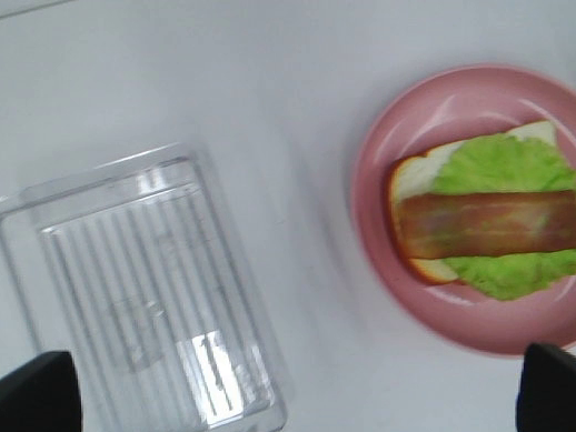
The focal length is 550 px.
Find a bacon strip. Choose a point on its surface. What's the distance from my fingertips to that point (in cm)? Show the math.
Where the fingertips would meet: pixel (298, 386), depth ≈ 12.1 cm
Bacon strip: pixel (493, 224), depth ≈ 38.1 cm
Ahead = object depth - fingertip depth = 38.1 - 12.1 = 26.0 cm
Right of the fingertips ≈ 13.4 cm
Down from the fingertips ≈ -4.4 cm
Distance = √(ahead² + right² + down²) = √(26.0² + 13.4² + (-4.4)²) = 29.6 cm
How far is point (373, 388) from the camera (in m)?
0.395
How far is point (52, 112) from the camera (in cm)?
40.0
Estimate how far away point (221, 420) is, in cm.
38.6
